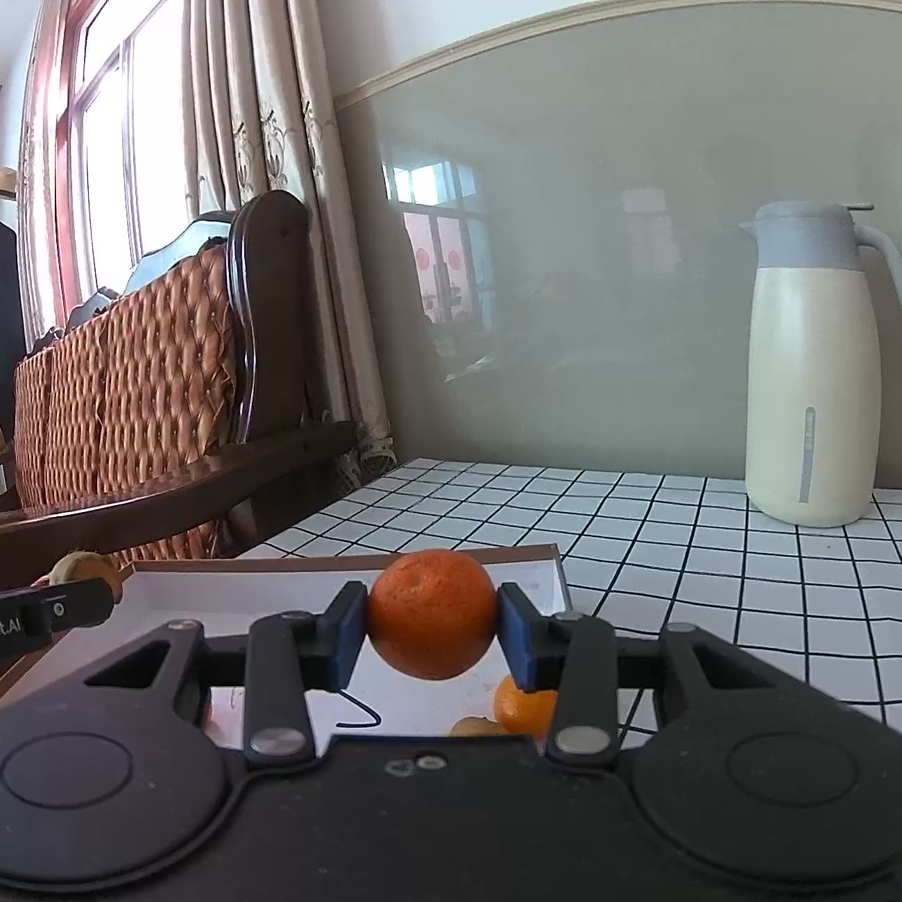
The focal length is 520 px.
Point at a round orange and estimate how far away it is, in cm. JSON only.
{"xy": [433, 611], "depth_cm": 12.5}
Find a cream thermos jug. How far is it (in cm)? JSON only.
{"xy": [817, 368], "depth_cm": 32.0}
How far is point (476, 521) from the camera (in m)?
0.487
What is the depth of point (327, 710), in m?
0.261
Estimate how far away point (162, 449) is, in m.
0.700
